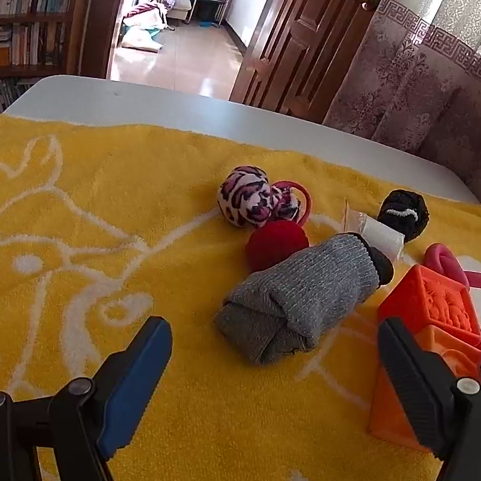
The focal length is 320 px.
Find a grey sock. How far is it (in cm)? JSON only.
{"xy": [279, 313], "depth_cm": 15.1}
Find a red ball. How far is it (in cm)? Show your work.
Position in the image: (276, 239)
Endpoints: (247, 257), (301, 227)
Size in pixels = sqrt((301 - 247)**2 + (257 - 227)**2) = 62 px
True size ~ 4.1 cm
Depth = focal length * true size / size in pixels = 320 * 4.1 / 62 = 21.2 cm
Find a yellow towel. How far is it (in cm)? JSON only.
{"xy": [30, 263], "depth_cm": 15.6}
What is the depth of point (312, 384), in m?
0.172
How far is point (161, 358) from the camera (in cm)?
10.2
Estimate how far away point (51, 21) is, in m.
0.878
